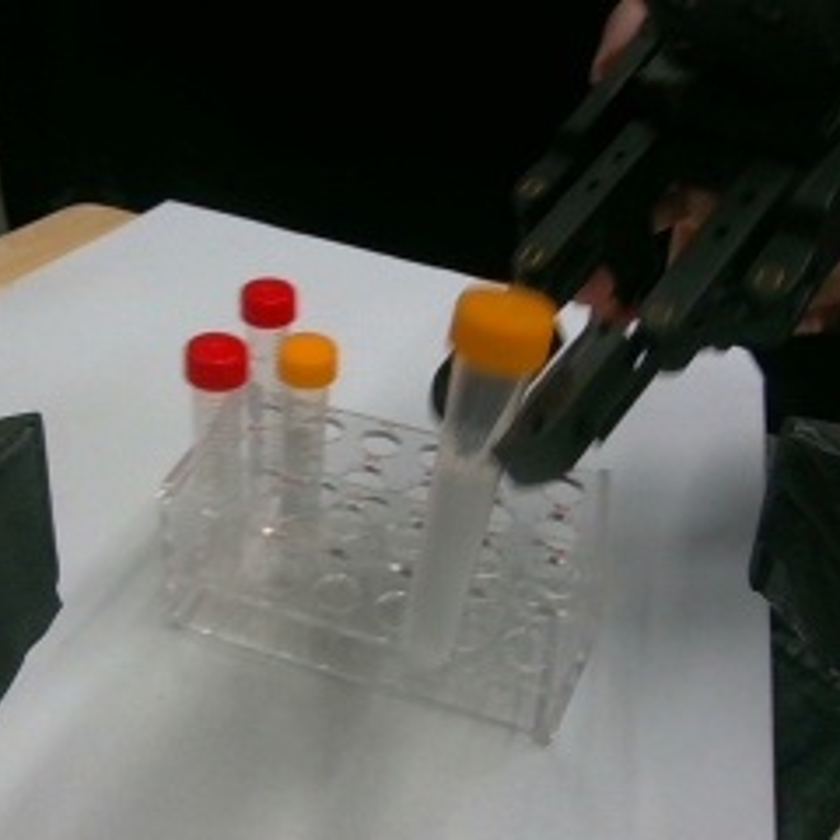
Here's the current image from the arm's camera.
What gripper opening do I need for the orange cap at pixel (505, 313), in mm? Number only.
20
